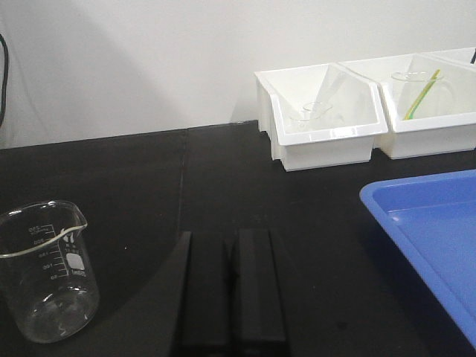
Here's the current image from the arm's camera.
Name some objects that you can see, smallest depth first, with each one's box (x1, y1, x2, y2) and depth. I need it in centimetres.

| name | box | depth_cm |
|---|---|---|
| clear glass beaker | [0, 201, 99, 343] | 29.1 |
| blue plastic tray | [361, 170, 476, 347] | 41.3 |
| white plastic bin | [255, 64, 387, 171] | 51.6 |
| white plastic bin | [340, 54, 476, 158] | 53.5 |
| clear glass beaker | [391, 70, 454, 120] | 59.1 |
| green stirring stick | [403, 69, 440, 120] | 61.0 |
| clear glass beaker | [292, 102, 332, 132] | 69.3 |

